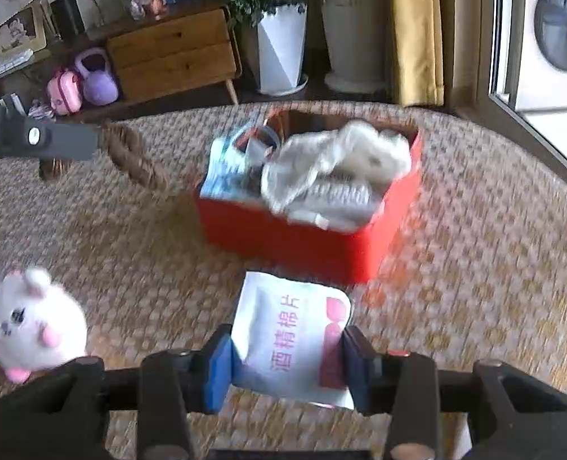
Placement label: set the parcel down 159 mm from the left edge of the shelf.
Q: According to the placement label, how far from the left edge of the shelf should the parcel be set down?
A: 159 mm
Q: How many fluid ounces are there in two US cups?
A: There are 16 US fluid ounces in two US cups.
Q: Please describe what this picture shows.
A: A dark gripper holds a small white and pink packet above a brown patterned surface, with an open red box containing plastic-looking packaging behind it and a white and pink plush toy to the left.
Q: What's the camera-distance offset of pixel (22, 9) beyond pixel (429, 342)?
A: 3.8 ft.
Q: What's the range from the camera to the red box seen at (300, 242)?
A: 1.1 ft.
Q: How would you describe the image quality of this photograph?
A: The image is somewhat soft and blurry, with limited fine detail.
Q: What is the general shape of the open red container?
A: Rectangular box shape
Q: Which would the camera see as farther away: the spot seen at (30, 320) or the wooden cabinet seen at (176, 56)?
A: The wooden cabinet.
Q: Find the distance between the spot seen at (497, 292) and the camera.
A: 1.1 ft.
